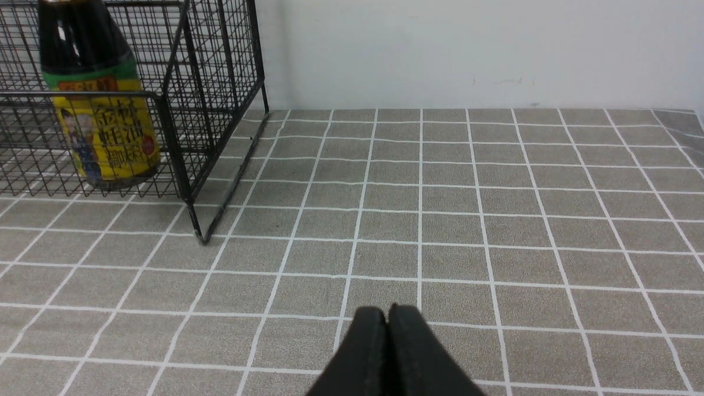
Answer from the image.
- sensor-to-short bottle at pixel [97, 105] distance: 399 mm
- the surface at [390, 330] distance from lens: 101 mm
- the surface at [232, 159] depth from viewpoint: 527 mm
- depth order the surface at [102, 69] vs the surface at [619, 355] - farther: The surface at [102, 69]
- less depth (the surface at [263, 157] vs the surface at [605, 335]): The surface at [605, 335]
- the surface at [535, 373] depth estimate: 307 mm
